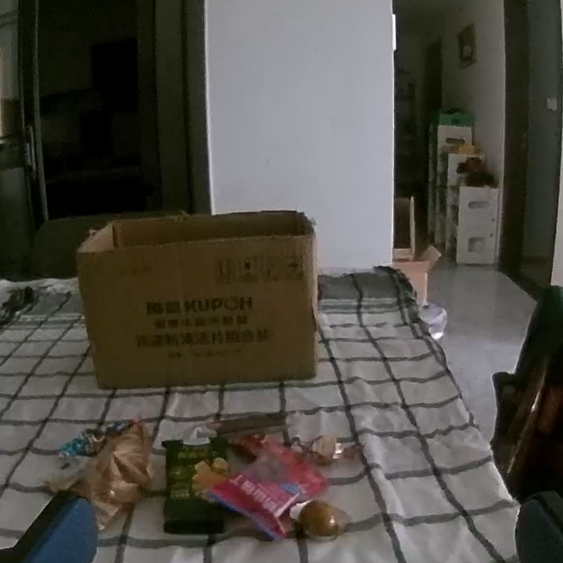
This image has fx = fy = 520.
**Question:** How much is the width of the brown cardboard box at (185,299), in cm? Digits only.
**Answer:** 22.7

